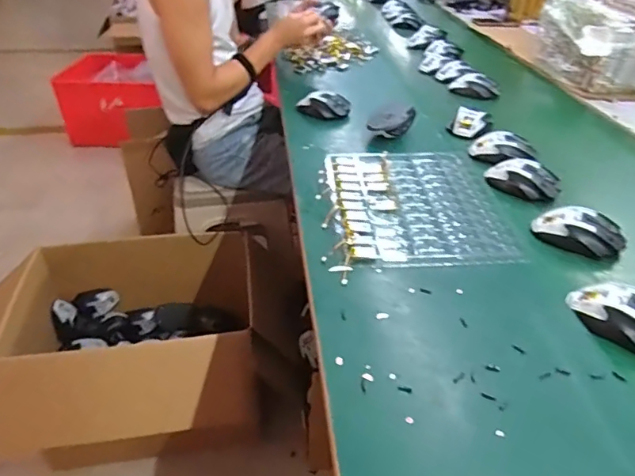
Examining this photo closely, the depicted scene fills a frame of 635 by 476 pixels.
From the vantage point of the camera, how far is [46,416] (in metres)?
1.024

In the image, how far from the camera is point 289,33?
1.175 metres

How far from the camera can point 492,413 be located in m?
0.465

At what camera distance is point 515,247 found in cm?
66.6

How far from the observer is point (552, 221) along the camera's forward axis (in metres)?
0.701

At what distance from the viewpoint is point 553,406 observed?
18.59 inches

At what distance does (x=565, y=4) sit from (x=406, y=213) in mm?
862

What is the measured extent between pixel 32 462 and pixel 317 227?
3.326 feet

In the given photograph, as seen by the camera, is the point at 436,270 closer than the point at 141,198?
Yes

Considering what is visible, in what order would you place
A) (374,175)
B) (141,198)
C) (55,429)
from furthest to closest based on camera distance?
(141,198) > (55,429) > (374,175)

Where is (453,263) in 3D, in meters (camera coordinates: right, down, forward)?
(0.177, 0.034, 0.648)

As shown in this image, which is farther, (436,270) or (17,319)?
(17,319)

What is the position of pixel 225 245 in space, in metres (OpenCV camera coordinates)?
(-0.245, 0.020, 1.319)

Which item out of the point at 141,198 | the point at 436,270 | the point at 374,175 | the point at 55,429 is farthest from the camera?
the point at 141,198

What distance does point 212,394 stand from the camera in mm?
1007

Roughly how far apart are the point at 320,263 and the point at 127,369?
22.73 inches

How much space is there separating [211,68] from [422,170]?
574 mm

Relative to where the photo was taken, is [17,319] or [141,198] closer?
[17,319]

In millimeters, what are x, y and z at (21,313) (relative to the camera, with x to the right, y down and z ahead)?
(-636, 163, 1069)

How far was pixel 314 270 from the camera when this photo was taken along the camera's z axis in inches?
24.63

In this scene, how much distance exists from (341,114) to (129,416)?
2.465ft

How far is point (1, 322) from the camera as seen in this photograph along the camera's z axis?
3.361ft

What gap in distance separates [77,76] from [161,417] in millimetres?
1946
